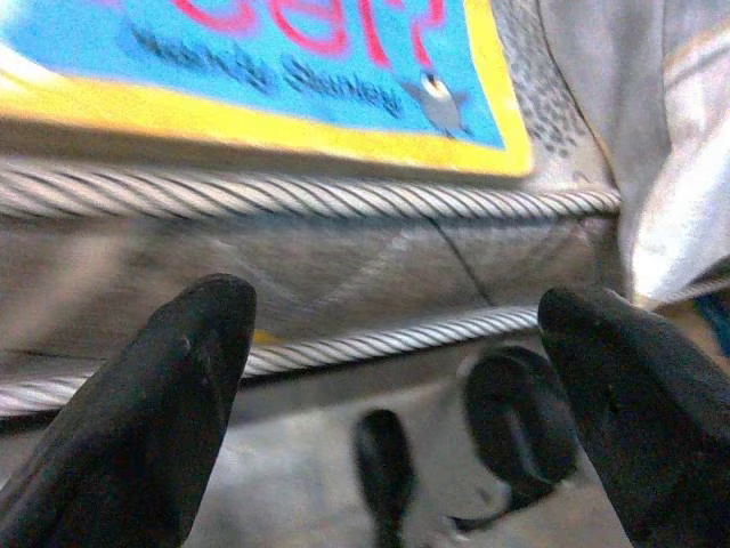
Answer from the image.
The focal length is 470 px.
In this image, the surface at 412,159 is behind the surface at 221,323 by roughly 0.062 m.
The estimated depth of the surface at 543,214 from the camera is 0.169 m.
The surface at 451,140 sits 0.153 m from the camera.
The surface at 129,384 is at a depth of 0.060 m.
